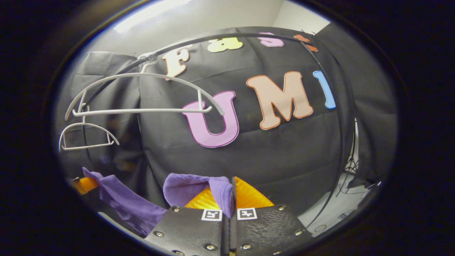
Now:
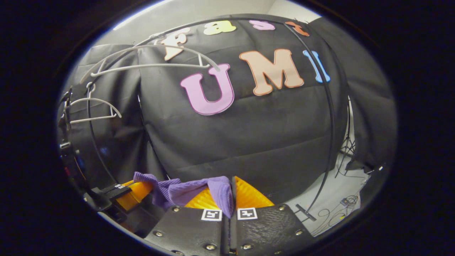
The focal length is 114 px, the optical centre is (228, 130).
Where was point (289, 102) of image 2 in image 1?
[297, 134]
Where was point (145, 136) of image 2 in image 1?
[144, 161]
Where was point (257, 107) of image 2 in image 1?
[263, 140]
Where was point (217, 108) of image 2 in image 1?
[220, 141]
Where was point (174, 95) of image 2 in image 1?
[175, 123]
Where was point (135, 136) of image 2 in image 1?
[134, 161]
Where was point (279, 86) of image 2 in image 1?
[287, 118]
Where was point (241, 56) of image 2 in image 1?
[248, 82]
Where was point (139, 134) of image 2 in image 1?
[138, 159]
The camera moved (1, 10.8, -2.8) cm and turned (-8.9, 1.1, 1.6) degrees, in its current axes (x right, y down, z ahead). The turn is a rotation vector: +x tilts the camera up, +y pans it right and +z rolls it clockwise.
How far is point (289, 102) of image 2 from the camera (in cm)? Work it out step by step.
Match in image 1: (297, 134)
Lens distortion: too large to triangulate
Depth ≈ 55.5 cm
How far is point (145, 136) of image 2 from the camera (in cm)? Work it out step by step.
Match in image 1: (144, 161)
Lens distortion: too large to triangulate
Depth ≈ 56.8 cm
